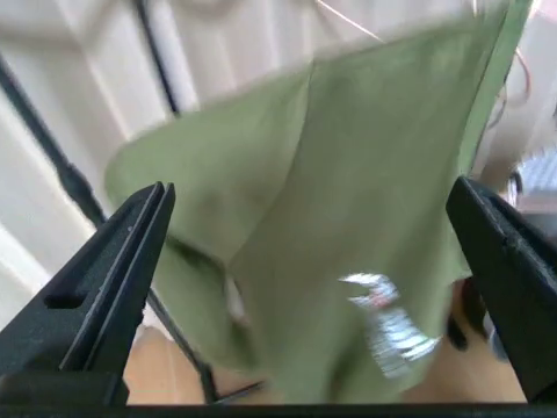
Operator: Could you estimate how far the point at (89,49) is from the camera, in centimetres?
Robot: 62.5cm
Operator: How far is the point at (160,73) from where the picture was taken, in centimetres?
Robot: 64.0cm
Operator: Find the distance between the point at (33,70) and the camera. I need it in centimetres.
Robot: 58.6cm
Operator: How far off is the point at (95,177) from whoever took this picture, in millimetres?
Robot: 756mm
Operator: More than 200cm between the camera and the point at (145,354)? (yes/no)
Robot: No
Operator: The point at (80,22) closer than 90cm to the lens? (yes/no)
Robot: Yes
